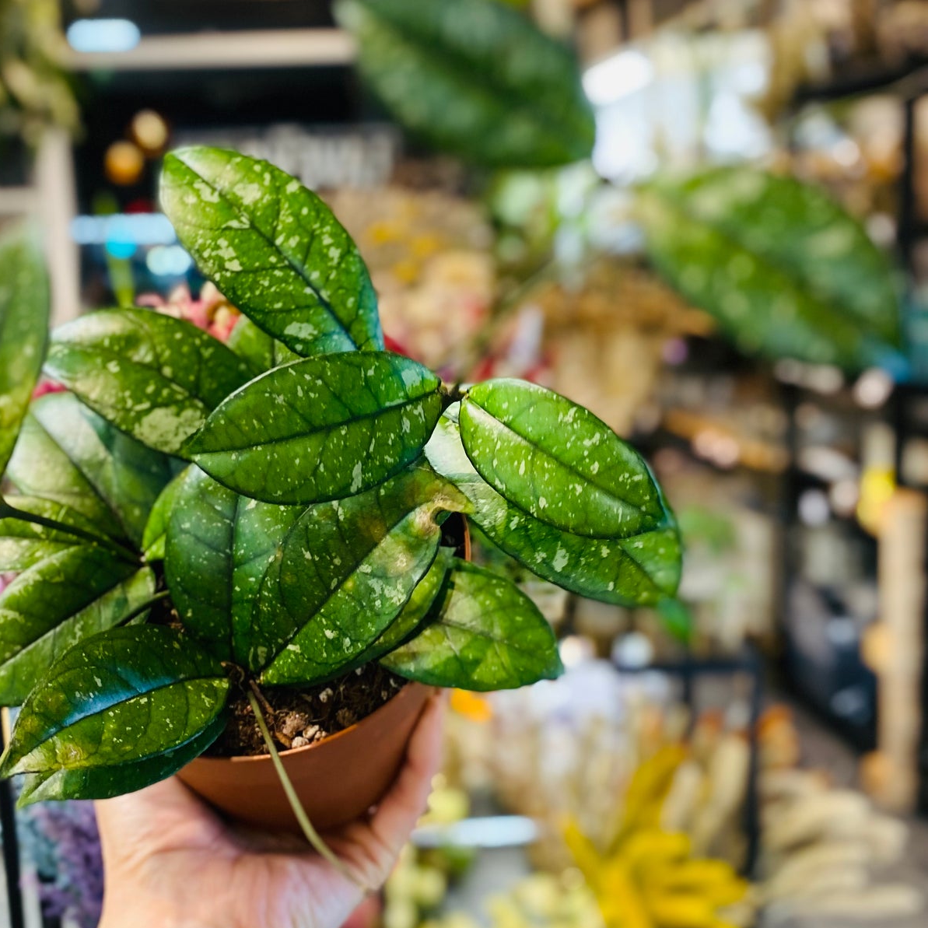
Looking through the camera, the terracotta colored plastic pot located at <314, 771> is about 53.8 cm away.
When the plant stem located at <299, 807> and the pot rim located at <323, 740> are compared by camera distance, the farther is the pot rim.
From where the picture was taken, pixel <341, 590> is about 46.1 cm away.
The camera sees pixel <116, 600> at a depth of 51.4 cm.
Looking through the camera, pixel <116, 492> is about 54.3 cm away.
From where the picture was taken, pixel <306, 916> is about 58.9 cm away.
